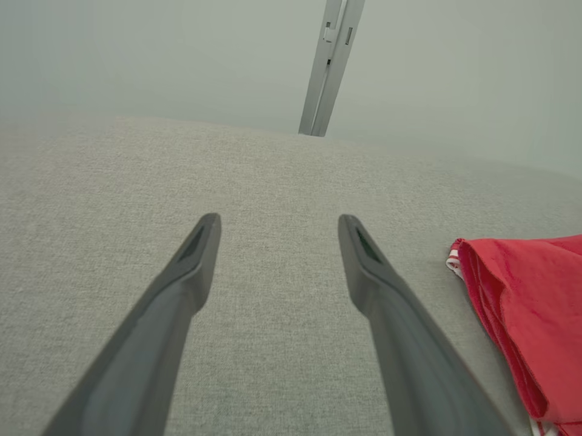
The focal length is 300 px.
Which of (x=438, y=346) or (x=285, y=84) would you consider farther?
(x=285, y=84)

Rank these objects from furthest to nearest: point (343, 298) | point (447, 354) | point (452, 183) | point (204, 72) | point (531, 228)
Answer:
point (204, 72)
point (452, 183)
point (531, 228)
point (343, 298)
point (447, 354)

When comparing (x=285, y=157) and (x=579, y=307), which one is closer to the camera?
(x=579, y=307)

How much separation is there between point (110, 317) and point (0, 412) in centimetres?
7.0

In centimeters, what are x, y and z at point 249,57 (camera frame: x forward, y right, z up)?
(65.6, -9.4, 37.0)

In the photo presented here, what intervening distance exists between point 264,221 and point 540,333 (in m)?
0.233

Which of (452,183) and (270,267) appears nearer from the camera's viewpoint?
(270,267)

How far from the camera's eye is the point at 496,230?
1.141ft

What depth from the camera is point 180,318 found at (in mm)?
70

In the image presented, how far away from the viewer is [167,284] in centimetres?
7.1

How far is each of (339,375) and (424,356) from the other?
150 millimetres

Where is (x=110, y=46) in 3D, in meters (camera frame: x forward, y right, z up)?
(0.603, -0.399, 0.383)

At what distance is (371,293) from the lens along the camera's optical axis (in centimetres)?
8.1

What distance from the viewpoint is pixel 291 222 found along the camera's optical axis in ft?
0.938

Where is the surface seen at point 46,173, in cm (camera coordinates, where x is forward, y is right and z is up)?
(27.6, -24.8, 4.5)

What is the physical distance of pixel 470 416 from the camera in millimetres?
54

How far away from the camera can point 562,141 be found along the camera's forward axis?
0.889 m

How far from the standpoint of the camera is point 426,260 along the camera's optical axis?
0.285 meters

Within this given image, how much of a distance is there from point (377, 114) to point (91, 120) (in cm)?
65.2

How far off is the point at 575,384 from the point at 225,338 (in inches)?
9.44

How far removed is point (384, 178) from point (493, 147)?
691 mm

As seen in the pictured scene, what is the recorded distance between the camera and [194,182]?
304mm

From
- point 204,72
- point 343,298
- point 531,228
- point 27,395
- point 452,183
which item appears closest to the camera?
point 27,395
